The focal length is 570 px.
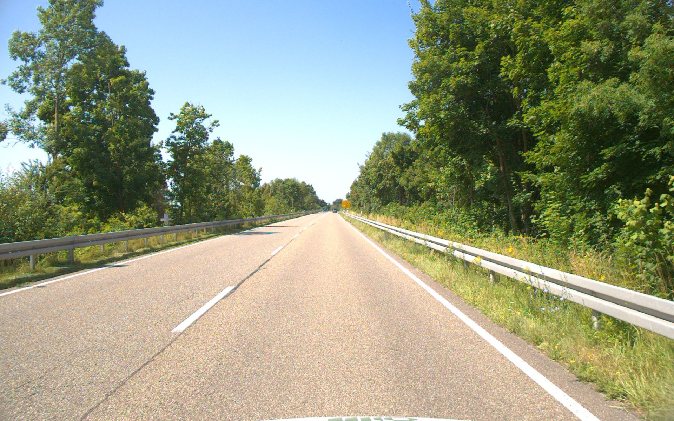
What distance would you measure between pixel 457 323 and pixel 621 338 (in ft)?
7.38

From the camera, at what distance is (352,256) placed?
18069 millimetres

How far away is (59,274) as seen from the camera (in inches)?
513

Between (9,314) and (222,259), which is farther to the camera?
(222,259)

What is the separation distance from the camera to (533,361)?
581 centimetres

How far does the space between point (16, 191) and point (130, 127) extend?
18411 millimetres

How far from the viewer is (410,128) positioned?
29.1m

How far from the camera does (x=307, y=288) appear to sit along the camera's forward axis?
10.8m

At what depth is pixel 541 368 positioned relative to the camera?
217 inches

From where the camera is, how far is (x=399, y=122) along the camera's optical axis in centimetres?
2807

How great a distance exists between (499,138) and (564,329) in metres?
19.3

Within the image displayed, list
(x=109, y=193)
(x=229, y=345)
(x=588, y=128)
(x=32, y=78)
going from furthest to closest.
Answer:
(x=109, y=193), (x=32, y=78), (x=588, y=128), (x=229, y=345)

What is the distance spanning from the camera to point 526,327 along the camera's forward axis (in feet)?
22.6

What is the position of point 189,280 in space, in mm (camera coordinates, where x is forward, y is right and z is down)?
(12092, -3259, 1495)

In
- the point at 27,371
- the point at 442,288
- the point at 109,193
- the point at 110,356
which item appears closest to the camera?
the point at 27,371

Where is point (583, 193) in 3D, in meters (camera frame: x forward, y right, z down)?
(16.55, 7.04, -0.37)

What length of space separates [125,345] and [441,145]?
72.7ft

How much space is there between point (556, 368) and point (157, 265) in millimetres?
11994

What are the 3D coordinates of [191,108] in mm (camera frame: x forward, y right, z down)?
(48691, -12946, -8094)

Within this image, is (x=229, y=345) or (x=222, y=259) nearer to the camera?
(x=229, y=345)

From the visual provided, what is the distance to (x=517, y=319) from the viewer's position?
7.14 m

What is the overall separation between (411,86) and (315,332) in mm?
21190

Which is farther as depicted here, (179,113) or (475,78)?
(179,113)
